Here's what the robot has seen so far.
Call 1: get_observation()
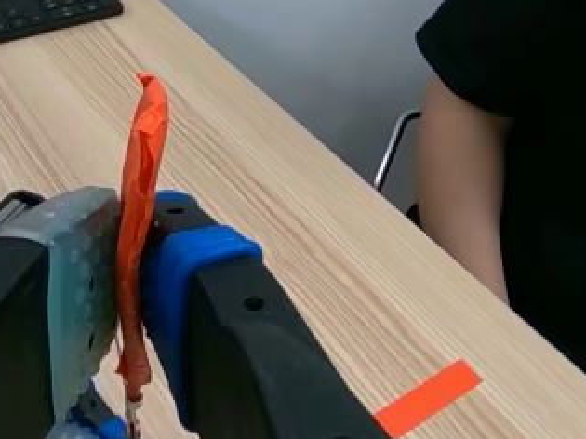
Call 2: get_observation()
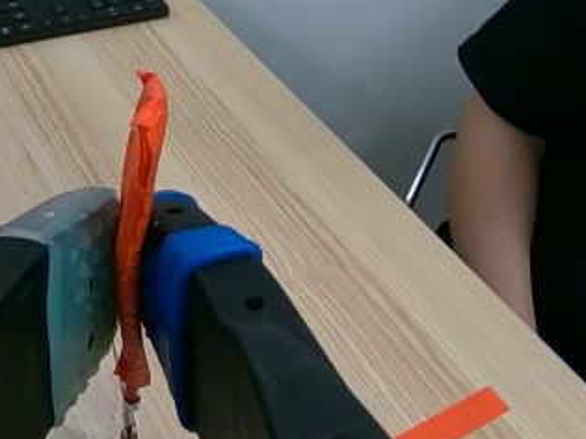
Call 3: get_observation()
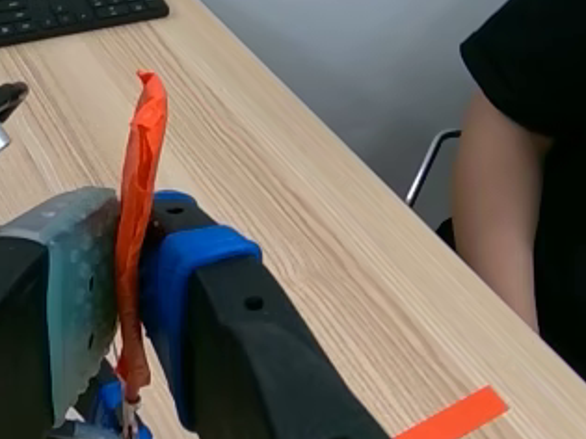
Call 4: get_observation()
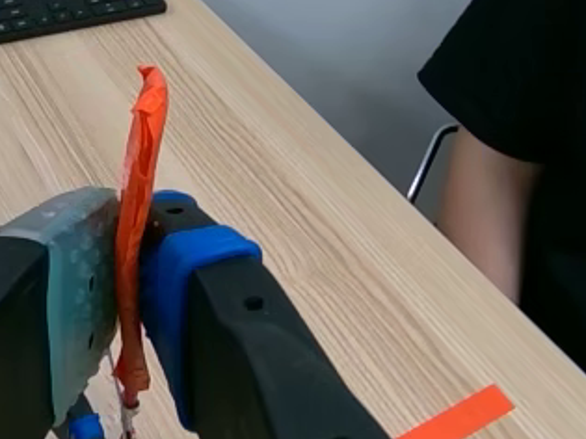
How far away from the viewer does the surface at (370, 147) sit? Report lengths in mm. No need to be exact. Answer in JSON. {"estimate_mm": 1046}
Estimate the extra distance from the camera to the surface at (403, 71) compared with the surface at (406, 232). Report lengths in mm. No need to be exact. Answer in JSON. {"estimate_mm": 363}
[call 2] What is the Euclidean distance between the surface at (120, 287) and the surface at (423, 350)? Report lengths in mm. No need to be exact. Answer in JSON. {"estimate_mm": 426}
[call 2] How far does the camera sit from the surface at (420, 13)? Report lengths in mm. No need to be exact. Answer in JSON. {"estimate_mm": 895}
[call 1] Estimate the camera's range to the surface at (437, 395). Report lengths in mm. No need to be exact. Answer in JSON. {"estimate_mm": 484}
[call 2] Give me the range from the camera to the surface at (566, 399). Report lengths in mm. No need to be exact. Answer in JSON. {"estimate_mm": 518}
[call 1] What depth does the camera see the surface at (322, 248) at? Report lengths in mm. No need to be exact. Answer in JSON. {"estimate_mm": 560}
